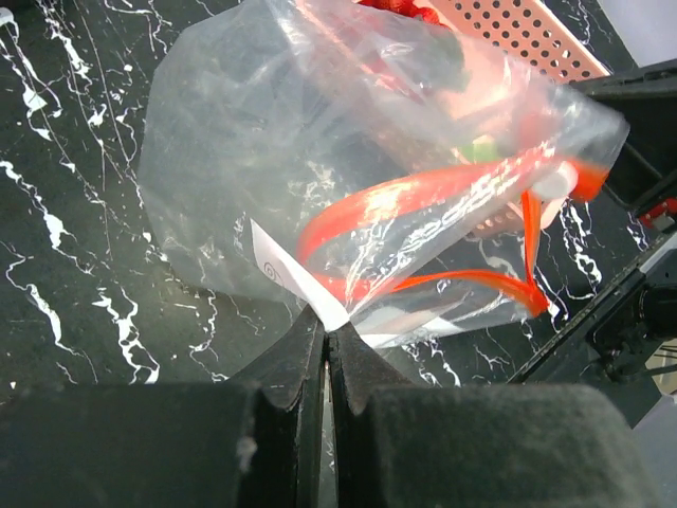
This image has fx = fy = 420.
- Would point x=60, y=65 be farther from the viewpoint than point x=570, y=60?
- No
- Which one is closer up, point x=184, y=375 or point x=130, y=403?
- Point x=130, y=403
- I want the one farther from the camera, point x=630, y=227 or point x=669, y=147.
- Point x=630, y=227
- How far away from the viewer does point x=555, y=230 sit (centimeters)? Roughly is fine.
- About 47 centimeters
